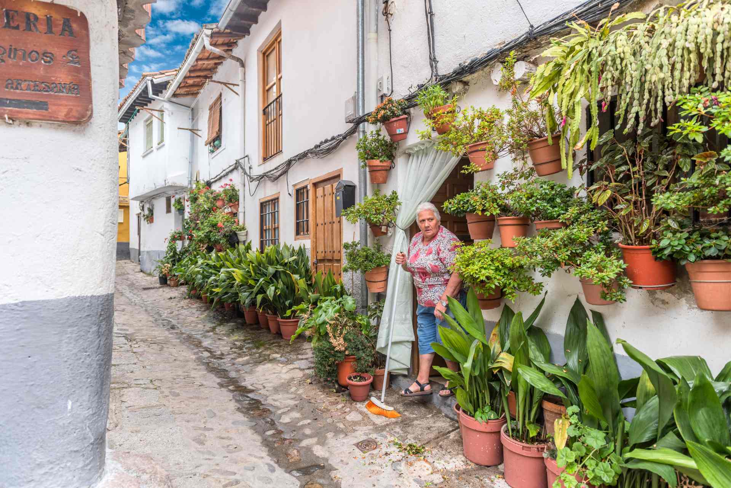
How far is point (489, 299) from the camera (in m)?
3.46
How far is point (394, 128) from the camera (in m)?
4.47
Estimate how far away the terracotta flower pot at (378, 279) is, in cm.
475.0
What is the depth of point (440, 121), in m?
3.75
